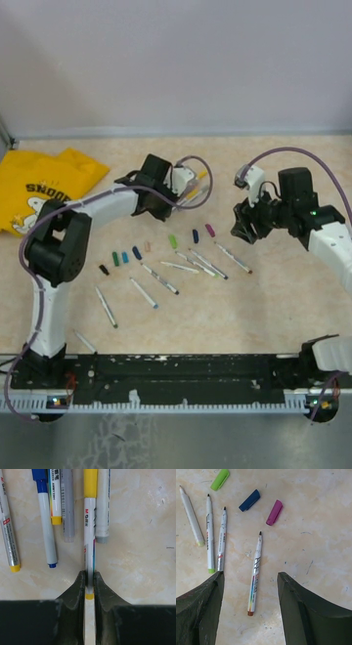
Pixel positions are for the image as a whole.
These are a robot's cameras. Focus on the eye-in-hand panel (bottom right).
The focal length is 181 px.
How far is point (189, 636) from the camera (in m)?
0.067
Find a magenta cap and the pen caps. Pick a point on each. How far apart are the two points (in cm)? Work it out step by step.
Magenta cap: pixel (274, 512), depth ≈ 28.9 cm
Pen caps: pixel (249, 500), depth ≈ 29.4 cm
Difference in the image plane ≈ 4.6 cm
Depth difference = 29.4 − 28.9 = 0.5 cm
Straight-line distance = √(difference in the image plane² + depth difference²) = √(4.6² + 0.5²) = 4.6 cm
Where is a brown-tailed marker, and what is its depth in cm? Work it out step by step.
Pixel: (255, 571)
Edges: (250, 615), (260, 531)
Size in the image = √((260 − 250)² + (615 − 531)²) = 85 px
Real size ≈ 13.5 cm
Depth = focal length × real size / size in the image = 181 × 13.5 / 85 = 28.7 cm
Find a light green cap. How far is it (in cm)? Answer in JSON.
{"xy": [220, 478], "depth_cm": 30.1}
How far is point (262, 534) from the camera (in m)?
0.298
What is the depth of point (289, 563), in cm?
29.1
